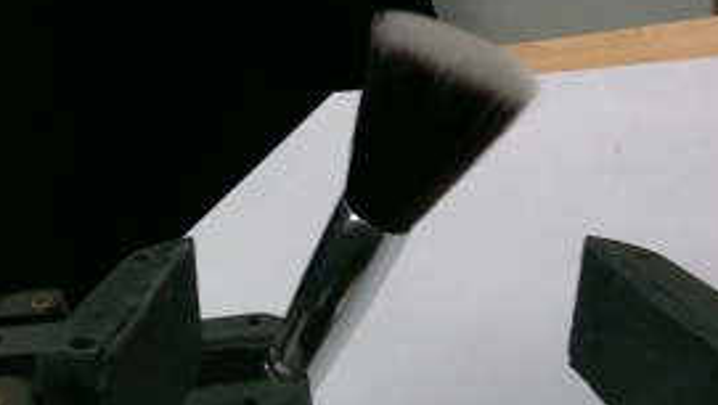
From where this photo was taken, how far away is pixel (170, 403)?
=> Around 9.7 cm.
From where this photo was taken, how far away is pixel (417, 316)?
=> Around 31.9 cm.
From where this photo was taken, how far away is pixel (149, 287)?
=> Around 8.0 cm.
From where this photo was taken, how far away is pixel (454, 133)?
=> Around 8.1 cm.
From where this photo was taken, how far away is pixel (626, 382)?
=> Around 8.4 cm.
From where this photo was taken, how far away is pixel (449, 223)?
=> Around 37.2 cm.
